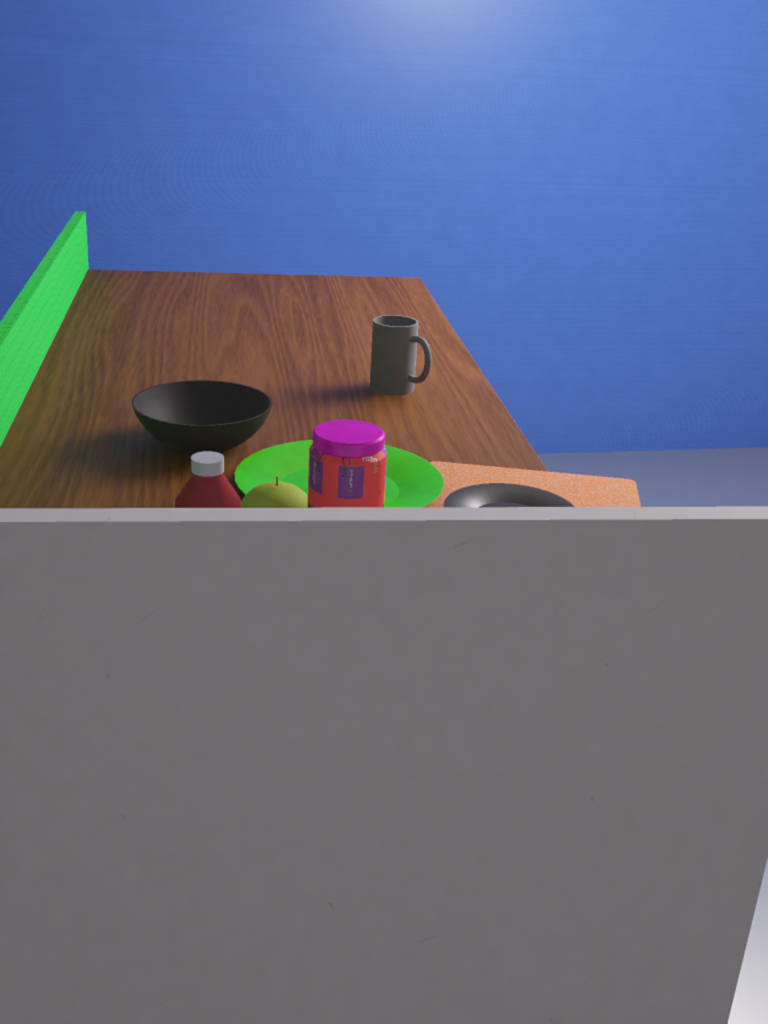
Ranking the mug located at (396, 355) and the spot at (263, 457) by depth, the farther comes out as the mug located at (396, 355).
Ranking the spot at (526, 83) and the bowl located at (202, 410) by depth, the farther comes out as the spot at (526, 83).
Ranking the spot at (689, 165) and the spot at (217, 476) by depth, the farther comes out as the spot at (689, 165).
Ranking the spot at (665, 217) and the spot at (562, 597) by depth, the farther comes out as the spot at (665, 217).
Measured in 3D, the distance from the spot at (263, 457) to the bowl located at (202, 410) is 0.2 m.
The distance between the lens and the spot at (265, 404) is 1.5 m.
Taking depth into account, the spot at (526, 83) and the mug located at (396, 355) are 2.1 m apart.
